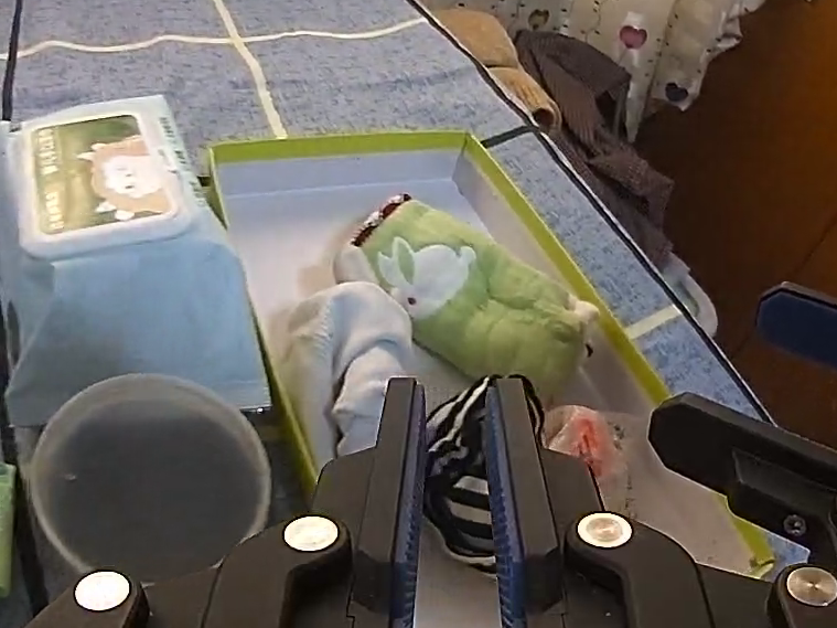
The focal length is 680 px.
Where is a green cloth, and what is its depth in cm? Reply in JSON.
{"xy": [485, 311], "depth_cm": 29.1}
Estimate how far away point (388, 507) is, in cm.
8.5
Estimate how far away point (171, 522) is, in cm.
16.1
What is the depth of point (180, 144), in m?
0.271
